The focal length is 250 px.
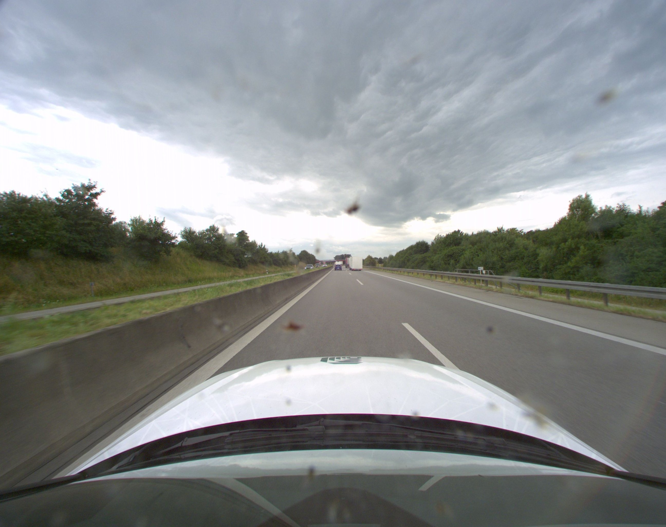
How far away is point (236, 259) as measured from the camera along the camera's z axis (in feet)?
177

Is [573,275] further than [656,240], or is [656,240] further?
[573,275]

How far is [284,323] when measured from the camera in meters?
6.40

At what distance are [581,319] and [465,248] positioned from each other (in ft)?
188

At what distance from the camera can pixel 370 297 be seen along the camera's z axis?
11.1 meters

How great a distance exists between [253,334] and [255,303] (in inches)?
82.9

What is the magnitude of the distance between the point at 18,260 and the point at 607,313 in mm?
33270

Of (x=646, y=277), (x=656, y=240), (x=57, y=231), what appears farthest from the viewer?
(x=656, y=240)

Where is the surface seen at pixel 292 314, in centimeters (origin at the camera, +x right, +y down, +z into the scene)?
(-137, 156, 758)

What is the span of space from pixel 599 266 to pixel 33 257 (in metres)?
54.9

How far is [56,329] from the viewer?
2.93 metres

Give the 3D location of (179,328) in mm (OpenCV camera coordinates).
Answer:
(-2518, 1050, 3961)

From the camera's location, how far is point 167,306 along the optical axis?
15.0 ft

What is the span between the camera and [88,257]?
23.9 m

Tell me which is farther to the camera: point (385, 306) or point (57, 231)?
point (57, 231)

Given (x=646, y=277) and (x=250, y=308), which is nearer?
(x=250, y=308)

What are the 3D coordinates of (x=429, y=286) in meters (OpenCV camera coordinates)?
(5.81, 1.51, 15.77)

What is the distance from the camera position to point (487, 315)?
6909mm

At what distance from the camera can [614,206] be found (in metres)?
32.4

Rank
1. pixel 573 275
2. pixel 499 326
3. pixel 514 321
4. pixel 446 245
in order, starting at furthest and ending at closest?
pixel 446 245, pixel 573 275, pixel 514 321, pixel 499 326

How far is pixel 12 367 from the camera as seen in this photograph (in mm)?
1978

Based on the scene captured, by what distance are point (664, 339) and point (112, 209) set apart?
114 ft

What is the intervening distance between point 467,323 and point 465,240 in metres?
72.9
